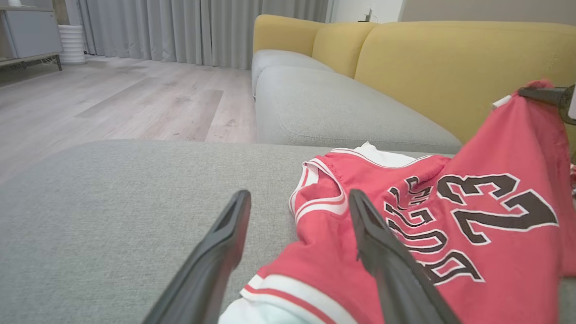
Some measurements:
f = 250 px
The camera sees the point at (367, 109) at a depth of 73 cm.
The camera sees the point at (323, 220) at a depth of 18 cm.
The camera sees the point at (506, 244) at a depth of 18 cm.
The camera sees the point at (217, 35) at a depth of 323 cm.
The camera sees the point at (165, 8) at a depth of 302 cm.
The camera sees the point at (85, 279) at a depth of 16 cm.
